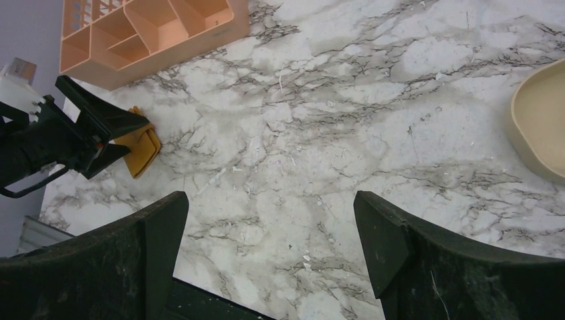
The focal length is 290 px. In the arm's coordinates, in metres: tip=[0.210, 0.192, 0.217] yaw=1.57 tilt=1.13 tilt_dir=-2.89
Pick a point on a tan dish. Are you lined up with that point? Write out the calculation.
Tan dish: at (534, 116)
Going straight down, the gripper lands at: (358, 207)
Offset right in the image ≈ 0.170 m
Offset up in the image ≈ 0.081 m
Image right, in the arm's axes = (cos(yaw), sin(yaw)) = (cos(1.57), sin(1.57)) = (0.001, 1.000)
Image up, in the arm's axes = (-sin(yaw), cos(yaw)) = (-1.000, 0.001)
Move = offset right × image right + offset up × image up = 0.170 × (0.001, 1.000) + 0.081 × (-1.000, 0.001) = (-0.081, 0.170) m
Target = tip + move = (0.210, 0.192) + (-0.081, 0.170) = (0.129, 0.362) m
Length of the move = √((-0.081)² + 0.170²) = 0.188 m
Lined up (within 0.02 m)? 0.188 ≥ 0.02, so no
